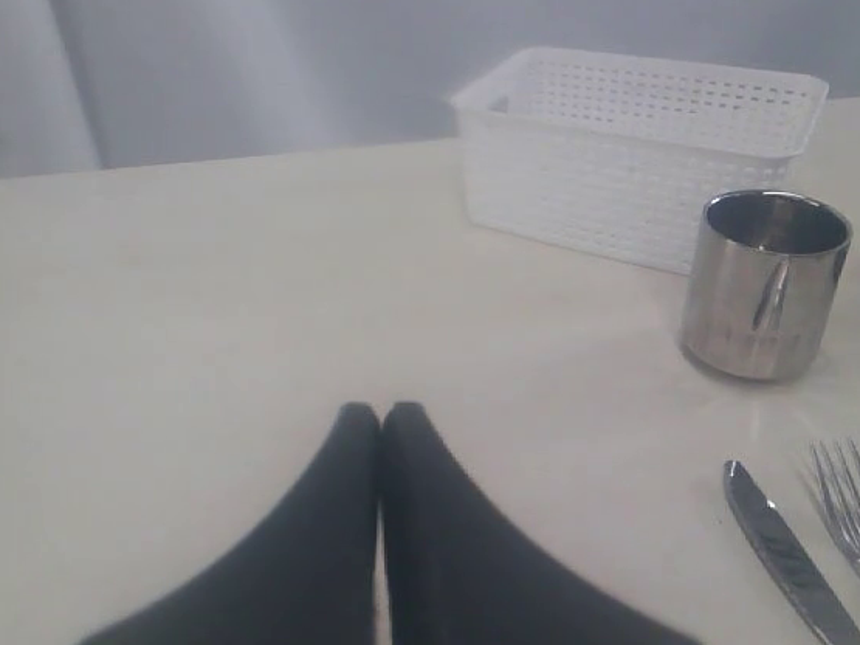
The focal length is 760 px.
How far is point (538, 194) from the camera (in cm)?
51.6
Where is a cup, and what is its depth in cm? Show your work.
Position in the image: (769, 287)
Edges: (746, 378), (783, 192)
Size in pixels = sqrt((783 - 746)**2 + (378 - 192)**2) = 190 px
Real size ~ 9.7 cm
Depth = focal length * real size / size in pixels = 760 * 9.7 / 190 = 38.8 cm
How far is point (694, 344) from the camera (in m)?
0.416
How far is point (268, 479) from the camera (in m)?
0.362
